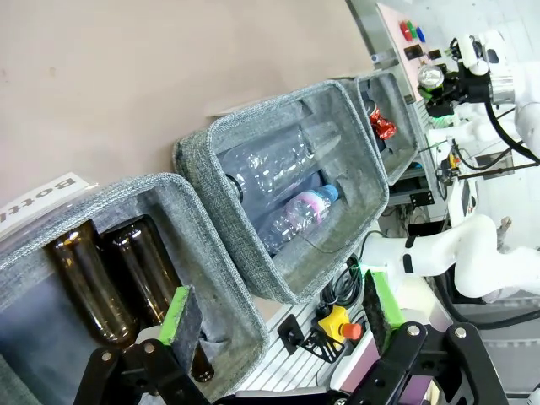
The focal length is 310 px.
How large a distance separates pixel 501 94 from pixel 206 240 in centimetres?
59.7

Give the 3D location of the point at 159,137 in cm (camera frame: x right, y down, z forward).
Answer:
(-12.9, -8.2, 33.7)

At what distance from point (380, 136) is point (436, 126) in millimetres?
1366

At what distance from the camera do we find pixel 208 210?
0.32 meters

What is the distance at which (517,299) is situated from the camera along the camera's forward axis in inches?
94.19

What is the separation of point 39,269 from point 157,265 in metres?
0.12

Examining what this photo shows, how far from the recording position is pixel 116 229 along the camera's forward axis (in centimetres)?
25.6

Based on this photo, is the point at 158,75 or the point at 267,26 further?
the point at 267,26

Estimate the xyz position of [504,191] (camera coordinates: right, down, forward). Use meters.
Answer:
(2.291, -0.147, 2.378)

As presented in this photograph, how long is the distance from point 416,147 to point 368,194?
353 millimetres

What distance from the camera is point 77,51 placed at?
0.27 metres

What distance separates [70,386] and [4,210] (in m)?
0.18

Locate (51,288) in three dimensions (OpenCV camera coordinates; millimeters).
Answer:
(-208, 78, 231)

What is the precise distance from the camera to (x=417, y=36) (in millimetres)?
1617

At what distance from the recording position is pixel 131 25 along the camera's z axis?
31.2 centimetres

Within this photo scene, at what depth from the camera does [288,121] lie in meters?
0.49

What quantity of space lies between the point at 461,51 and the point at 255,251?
52.2 cm

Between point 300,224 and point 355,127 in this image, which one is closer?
point 300,224

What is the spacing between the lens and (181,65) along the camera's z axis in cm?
36.4

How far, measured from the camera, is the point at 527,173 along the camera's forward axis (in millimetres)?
2145

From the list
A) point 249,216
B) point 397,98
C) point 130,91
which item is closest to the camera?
point 130,91

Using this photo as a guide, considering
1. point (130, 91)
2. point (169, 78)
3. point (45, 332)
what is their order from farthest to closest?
point (169, 78) > point (130, 91) > point (45, 332)

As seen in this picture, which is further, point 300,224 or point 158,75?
point 300,224
